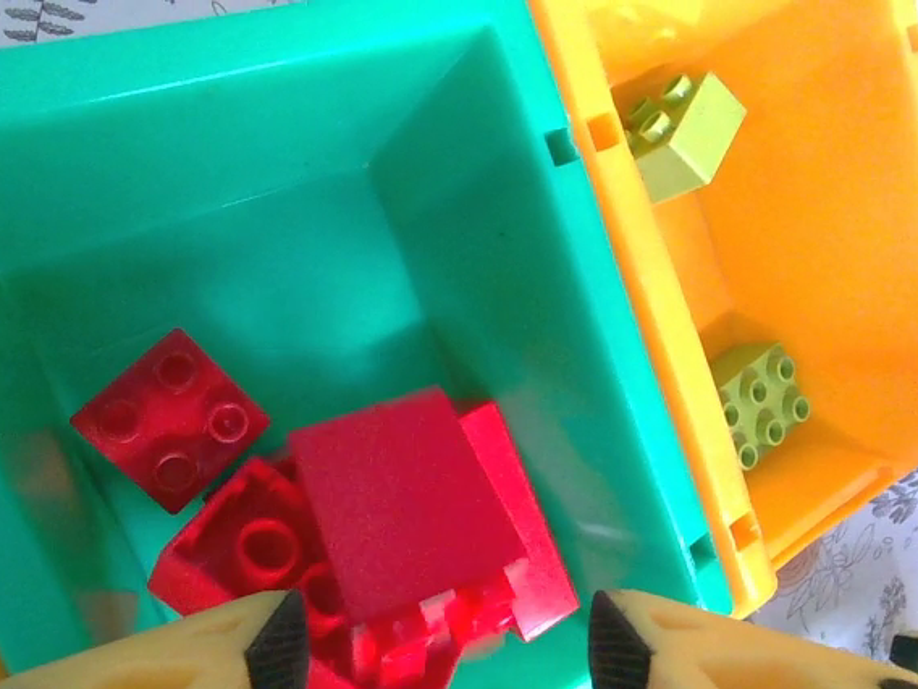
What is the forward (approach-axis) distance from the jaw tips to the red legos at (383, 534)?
The red legos at (383, 534): 0.022 m.
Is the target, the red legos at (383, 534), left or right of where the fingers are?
Left, as far as I can tell.
